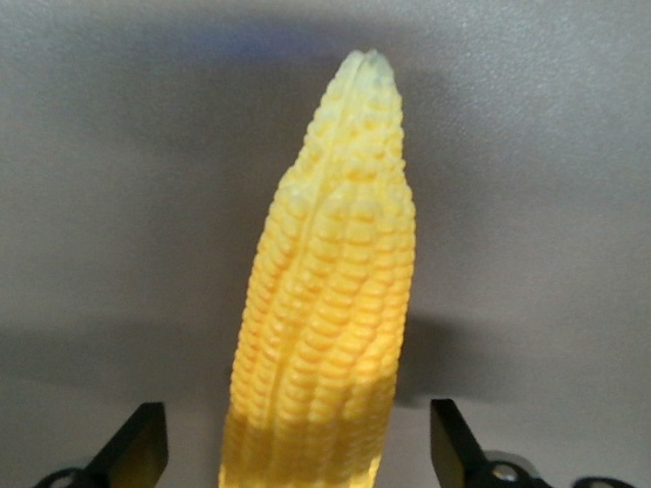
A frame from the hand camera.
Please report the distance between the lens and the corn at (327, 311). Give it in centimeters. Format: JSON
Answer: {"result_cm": 10}
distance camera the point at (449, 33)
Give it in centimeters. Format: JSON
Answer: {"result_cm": 12}
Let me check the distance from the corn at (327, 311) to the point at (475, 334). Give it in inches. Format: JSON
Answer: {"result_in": 3}
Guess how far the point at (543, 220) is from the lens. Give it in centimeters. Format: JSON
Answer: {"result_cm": 14}
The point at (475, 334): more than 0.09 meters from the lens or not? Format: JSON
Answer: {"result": true}
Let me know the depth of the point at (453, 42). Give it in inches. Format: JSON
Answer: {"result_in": 5}
